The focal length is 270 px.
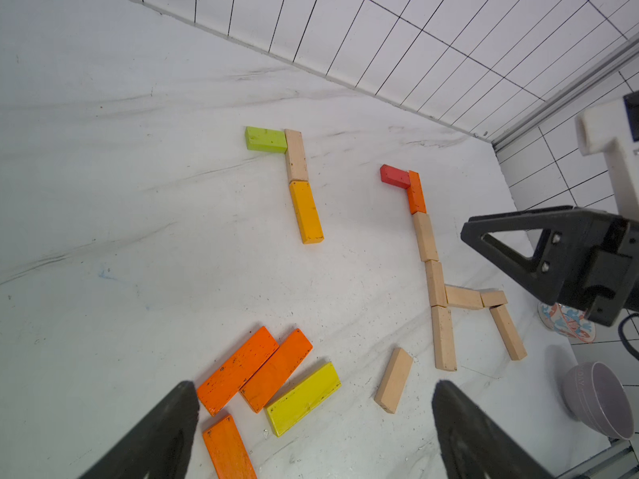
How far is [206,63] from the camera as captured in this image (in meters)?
0.418

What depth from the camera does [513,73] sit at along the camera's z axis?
24.94 inches

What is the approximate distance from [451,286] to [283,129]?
1.251 feet

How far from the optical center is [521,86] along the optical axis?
66.6 cm

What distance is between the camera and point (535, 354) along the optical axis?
53.8 cm

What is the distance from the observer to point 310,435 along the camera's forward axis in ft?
0.985

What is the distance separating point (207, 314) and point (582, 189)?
86.3cm

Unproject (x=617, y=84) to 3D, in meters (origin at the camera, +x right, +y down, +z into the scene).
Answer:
(0.665, -0.327, 0.631)

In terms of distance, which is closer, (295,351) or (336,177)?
(295,351)

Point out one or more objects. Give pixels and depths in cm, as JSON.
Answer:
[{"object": "pale neck block", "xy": [295, 155], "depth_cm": 41.8}, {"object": "done giraffe", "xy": [435, 281], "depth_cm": 46.3}, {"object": "spare wood block", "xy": [393, 379], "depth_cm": 35.8}]

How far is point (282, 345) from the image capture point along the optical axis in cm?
30.8

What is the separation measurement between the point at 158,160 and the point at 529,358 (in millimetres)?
699

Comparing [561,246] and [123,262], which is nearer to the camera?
[561,246]

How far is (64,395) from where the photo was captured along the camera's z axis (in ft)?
0.722

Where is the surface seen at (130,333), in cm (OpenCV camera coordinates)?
(-18.5, 8.7, 25.6)

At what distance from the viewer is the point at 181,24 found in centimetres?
42.3

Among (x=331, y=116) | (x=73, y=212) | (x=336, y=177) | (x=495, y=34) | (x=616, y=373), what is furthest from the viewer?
(x=616, y=373)

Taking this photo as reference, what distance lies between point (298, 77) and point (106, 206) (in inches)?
15.26
